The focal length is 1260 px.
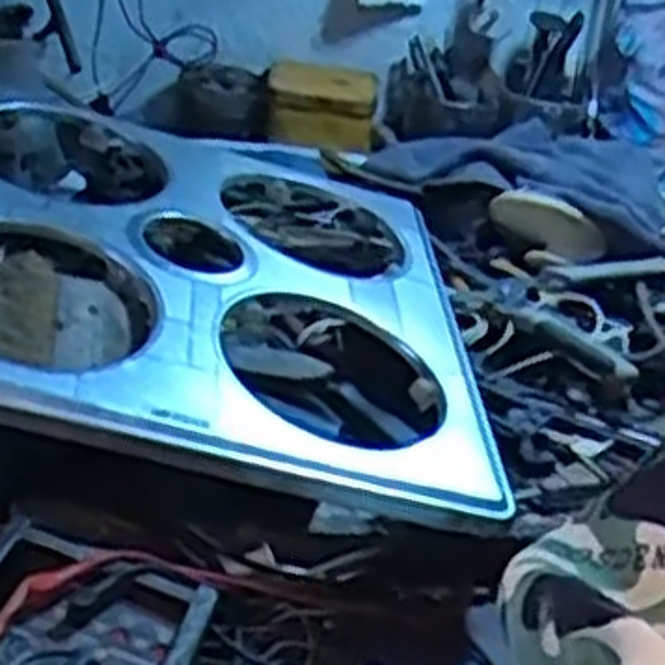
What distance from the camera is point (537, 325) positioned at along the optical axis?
84.0 centimetres

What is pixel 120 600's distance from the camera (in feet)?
1.836

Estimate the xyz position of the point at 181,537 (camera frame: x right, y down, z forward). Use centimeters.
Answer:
(-7.8, 10.5, 65.5)

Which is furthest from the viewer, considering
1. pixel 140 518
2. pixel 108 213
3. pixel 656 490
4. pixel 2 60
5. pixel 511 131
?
pixel 511 131

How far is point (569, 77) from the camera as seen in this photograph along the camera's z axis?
1.142 metres

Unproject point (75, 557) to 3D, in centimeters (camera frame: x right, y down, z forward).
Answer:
(-11.7, 10.2, 57.9)

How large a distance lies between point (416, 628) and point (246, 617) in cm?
9.2

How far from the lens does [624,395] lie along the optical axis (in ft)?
2.746

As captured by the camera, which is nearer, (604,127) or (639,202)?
(639,202)

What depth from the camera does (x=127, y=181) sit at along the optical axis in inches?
40.52

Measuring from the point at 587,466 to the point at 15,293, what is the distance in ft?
1.113

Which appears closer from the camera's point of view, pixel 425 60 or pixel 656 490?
pixel 656 490

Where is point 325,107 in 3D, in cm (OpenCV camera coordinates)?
(-0.6, -19.6, 108.6)

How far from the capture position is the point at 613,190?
974 mm

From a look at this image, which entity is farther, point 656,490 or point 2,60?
point 2,60

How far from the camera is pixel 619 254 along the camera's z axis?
0.949m

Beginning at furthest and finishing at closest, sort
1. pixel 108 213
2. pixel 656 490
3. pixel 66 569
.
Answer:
pixel 108 213 → pixel 66 569 → pixel 656 490

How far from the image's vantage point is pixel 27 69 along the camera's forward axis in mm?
905

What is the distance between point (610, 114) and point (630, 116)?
0.107ft

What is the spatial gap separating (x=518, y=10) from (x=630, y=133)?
15.1cm

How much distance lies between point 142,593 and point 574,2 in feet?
2.545

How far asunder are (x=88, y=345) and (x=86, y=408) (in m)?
0.073

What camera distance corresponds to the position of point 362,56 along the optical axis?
115.8 centimetres
